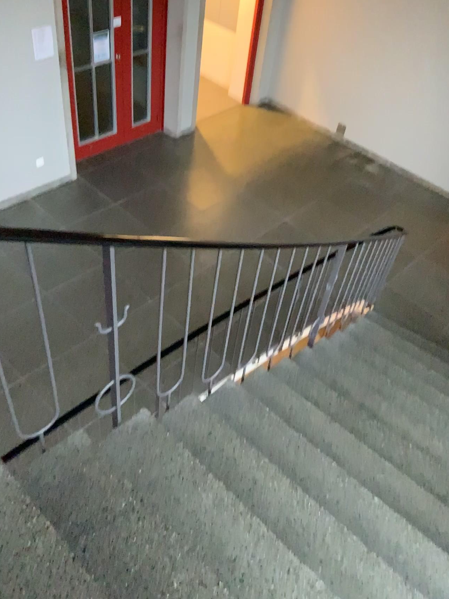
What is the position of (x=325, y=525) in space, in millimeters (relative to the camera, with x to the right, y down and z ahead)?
(395, 888, 2195)

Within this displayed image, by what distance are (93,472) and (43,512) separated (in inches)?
9.5

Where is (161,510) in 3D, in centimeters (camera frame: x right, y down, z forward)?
(-21, 71, 190)

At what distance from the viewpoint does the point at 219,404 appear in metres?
2.68

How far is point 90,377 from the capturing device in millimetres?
4496

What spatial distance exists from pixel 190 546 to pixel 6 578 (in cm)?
59

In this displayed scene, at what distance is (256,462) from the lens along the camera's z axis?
239cm

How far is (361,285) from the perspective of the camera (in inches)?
164

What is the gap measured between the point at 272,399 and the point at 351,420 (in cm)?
50

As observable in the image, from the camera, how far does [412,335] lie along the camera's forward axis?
194 inches

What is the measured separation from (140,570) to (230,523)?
42 cm

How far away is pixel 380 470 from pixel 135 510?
1.39 metres

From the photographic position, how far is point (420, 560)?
7.34 feet

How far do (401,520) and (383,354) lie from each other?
189 cm

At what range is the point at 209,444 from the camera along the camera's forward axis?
235 centimetres

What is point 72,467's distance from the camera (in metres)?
1.88

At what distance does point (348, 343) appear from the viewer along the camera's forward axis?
4082 mm

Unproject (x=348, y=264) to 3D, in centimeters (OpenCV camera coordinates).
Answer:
(85, -24, 380)
